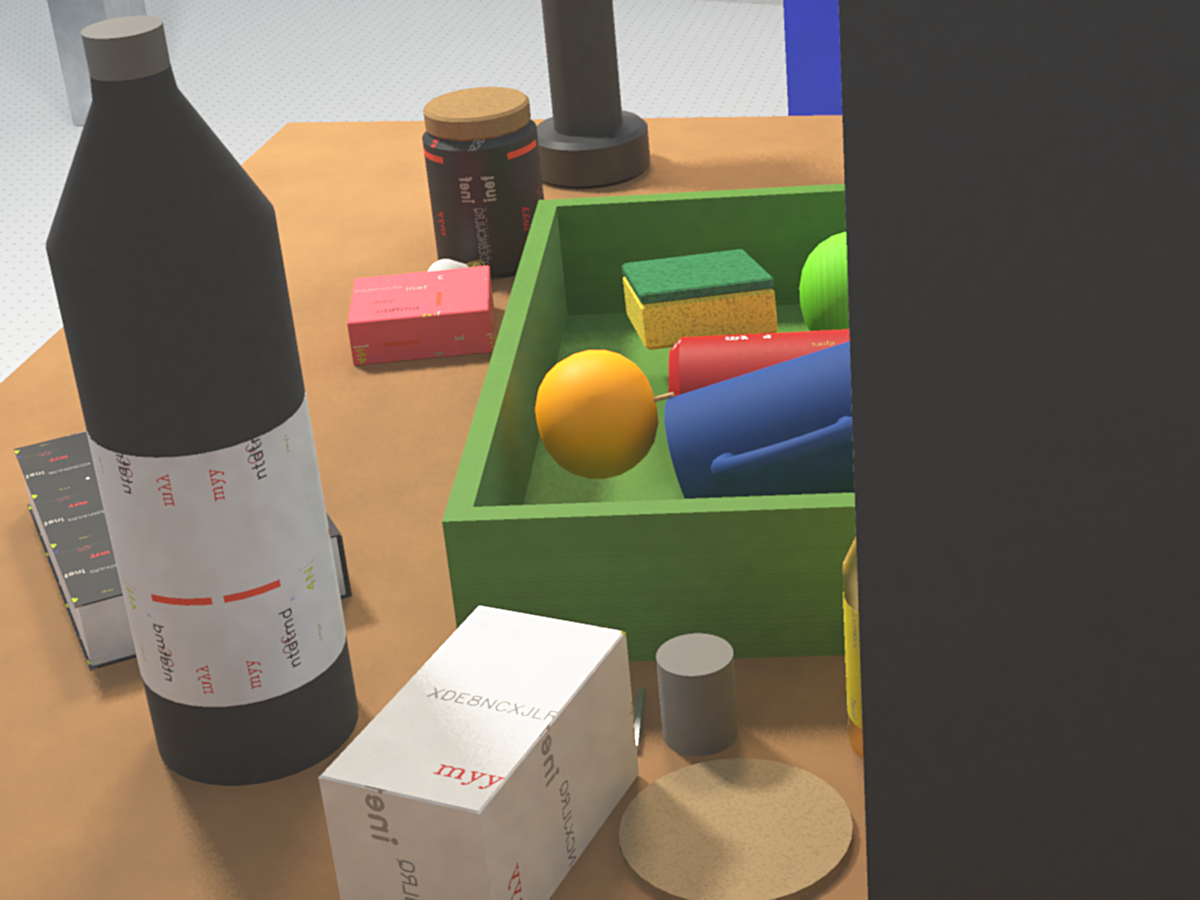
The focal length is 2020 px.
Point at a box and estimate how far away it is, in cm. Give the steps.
Position in the image: (421, 315)
Endpoints: (347, 322), (493, 308)
Span in pixels = √((493 - 347)² + (322 - 308)²) = 147 px
Real span ≈ 8.8 cm
Distance from the camera = focal length · real span / span in pixels = 2020 · 8.8 / 147 = 120.9 cm
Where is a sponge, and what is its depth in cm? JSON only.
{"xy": [698, 297], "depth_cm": 105.7}
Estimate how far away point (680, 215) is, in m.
1.219
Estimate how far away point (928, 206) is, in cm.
51.1
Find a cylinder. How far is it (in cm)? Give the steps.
Position in the image: (697, 694)
Endpoints: (693, 634), (701, 755)
Span in pixels = √((701 - 693)² + (755 - 634)²) = 121 px
Real span ≈ 5.0 cm
Distance from the camera = focal length · real span / span in pixels = 2020 · 5.0 / 121 = 83.5 cm
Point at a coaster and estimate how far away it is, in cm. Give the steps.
Position in the image: (736, 832)
Endpoints: (619, 829), (852, 829)
Span in pixels = 852 - 619 = 233 px
Real span ≈ 9.0 cm
Distance from the camera = focal length · real span / span in pixels = 2020 · 9.0 / 233 = 78.0 cm
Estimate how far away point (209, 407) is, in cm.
77.0
